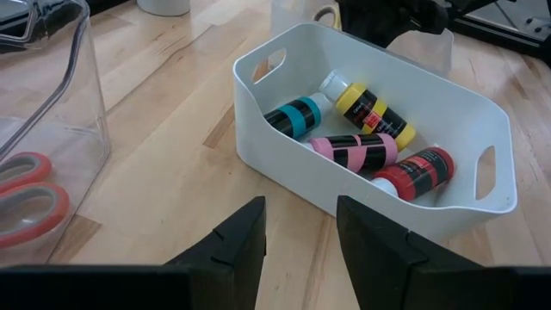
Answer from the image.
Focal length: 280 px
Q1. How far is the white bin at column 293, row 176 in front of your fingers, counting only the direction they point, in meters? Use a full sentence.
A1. Depth-wise, along the approach, the white bin at column 293, row 176 lies in front of the fingers by 0.097m.

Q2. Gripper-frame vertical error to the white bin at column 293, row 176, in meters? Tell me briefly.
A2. Move the gripper 0.030m down.

